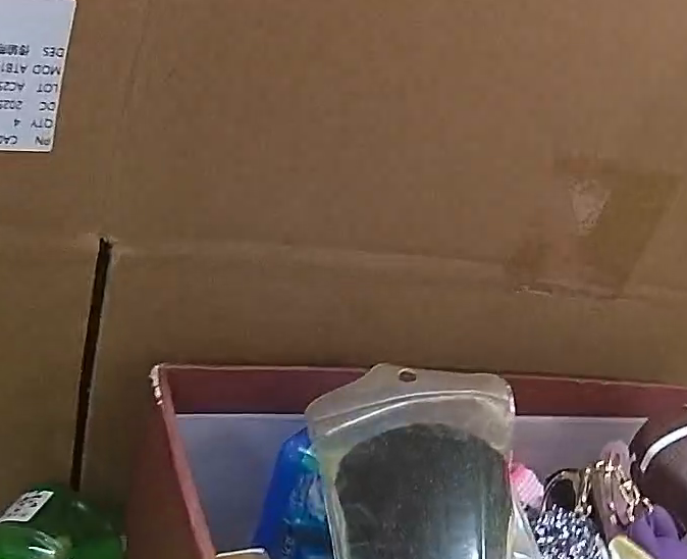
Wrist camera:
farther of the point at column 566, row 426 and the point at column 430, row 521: The point at column 566, row 426.
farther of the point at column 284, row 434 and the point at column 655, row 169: The point at column 655, row 169.
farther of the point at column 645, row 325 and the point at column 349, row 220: The point at column 645, row 325.
